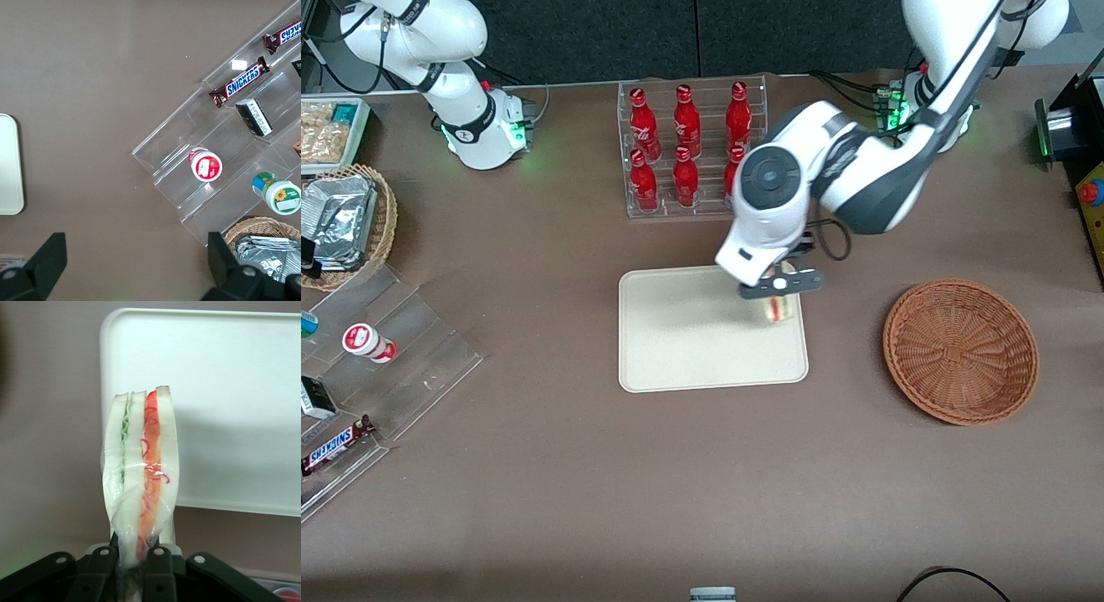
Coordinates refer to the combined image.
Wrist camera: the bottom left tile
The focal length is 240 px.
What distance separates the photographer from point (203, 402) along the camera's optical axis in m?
0.33

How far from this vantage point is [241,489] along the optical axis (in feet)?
1.18

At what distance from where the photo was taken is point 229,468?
13.86 inches

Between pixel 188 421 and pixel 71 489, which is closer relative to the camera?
pixel 188 421

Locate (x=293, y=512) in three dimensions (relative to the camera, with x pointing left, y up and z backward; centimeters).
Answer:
(-21.8, -9.3, -36.1)

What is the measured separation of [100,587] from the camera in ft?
0.28

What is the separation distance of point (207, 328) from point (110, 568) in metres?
0.29

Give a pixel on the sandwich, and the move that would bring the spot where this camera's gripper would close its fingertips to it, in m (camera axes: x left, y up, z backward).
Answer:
(141, 470), offset (-0.002, 0.043, 0.012)

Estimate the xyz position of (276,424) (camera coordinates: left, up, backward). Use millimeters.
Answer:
(-171, 37, -323)

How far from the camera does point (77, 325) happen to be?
0.32 meters

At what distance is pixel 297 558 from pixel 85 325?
1.553 ft

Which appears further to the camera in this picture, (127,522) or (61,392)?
(61,392)

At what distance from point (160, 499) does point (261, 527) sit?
0.31m

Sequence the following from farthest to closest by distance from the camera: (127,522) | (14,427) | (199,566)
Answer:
(14,427)
(127,522)
(199,566)

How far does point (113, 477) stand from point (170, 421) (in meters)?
0.06

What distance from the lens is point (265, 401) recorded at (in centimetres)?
31.6

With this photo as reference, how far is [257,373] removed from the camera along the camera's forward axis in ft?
1.00

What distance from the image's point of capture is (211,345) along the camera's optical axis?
0.997 ft
